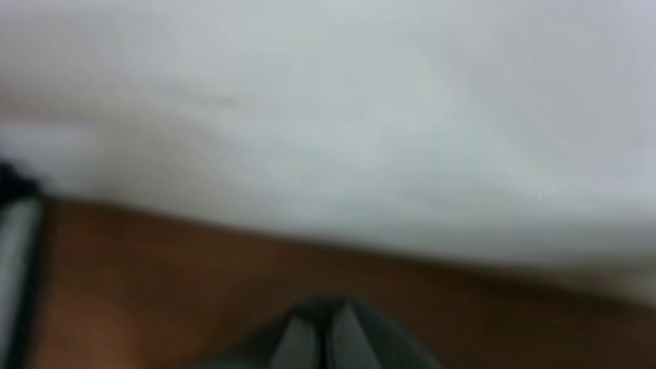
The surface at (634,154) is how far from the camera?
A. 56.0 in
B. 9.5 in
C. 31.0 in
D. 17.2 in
B
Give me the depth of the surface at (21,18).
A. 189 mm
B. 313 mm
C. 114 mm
A
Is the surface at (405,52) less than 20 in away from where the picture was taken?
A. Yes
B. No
A
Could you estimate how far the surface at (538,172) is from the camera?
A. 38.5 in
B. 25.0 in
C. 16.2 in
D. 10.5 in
D
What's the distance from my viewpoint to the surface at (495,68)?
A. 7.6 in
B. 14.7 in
A
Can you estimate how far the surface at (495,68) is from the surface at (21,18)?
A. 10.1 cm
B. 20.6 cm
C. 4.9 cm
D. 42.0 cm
B
